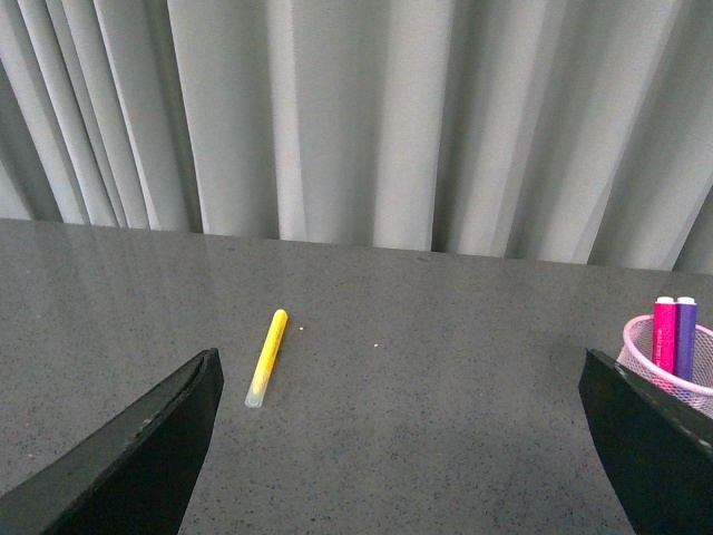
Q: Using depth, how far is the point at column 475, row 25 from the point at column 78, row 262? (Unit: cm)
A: 60.9
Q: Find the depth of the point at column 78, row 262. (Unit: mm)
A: 614
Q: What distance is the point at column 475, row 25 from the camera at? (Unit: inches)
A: 21.2
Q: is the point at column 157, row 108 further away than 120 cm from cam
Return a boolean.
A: False
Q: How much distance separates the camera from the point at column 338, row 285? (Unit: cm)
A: 58.4
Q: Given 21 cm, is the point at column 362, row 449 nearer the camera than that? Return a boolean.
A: False
